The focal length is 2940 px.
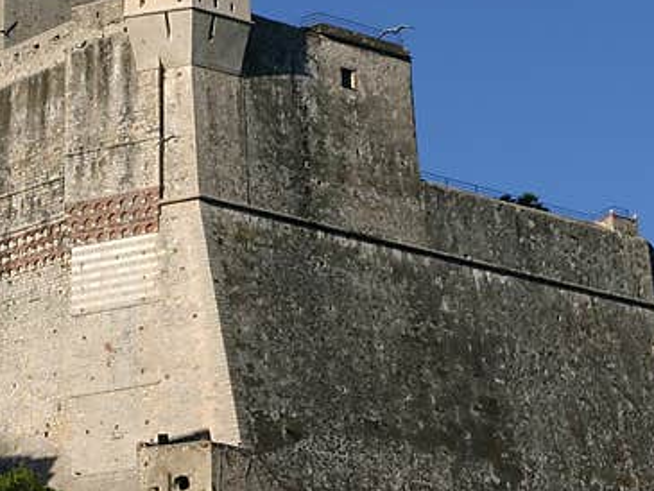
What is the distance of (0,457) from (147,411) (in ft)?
13.7

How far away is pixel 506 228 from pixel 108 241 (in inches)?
445

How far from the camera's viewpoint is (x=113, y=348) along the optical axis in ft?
203

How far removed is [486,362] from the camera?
67192 millimetres

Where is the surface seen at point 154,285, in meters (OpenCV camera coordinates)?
(-3.64, 0.85, 61.97)

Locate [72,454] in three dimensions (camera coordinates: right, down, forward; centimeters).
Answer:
(-535, 439, 6152)

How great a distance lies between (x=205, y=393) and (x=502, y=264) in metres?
11.2

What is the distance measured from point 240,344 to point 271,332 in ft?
4.08

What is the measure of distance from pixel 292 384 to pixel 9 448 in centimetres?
642

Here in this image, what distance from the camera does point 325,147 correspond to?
65.3 metres

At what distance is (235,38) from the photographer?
209ft

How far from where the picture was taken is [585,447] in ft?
223

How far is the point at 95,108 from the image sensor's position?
63910 mm

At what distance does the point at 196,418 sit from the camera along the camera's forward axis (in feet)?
198

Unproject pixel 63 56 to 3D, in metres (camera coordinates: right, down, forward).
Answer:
(-5.85, -4.20, 65.15)

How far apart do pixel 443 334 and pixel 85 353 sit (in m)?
8.88

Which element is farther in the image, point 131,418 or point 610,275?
point 610,275

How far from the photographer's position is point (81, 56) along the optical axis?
64663 mm

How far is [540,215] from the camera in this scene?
233 feet
